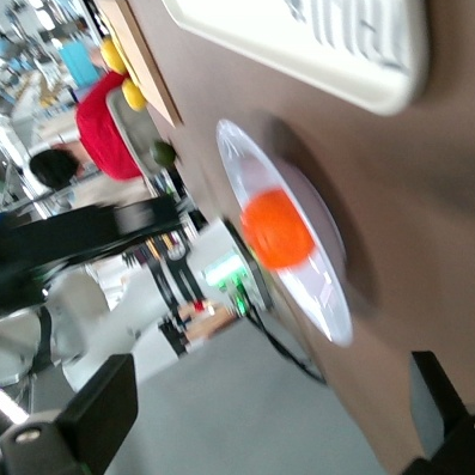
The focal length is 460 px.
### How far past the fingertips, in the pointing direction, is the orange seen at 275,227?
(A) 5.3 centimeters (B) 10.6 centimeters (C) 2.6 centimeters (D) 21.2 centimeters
D

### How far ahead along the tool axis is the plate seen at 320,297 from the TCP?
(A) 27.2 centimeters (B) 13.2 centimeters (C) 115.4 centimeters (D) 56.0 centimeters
A

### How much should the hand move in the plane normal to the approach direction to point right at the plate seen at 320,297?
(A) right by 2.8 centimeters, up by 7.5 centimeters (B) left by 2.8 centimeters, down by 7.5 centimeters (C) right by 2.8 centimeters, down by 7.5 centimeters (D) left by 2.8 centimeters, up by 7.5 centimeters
C

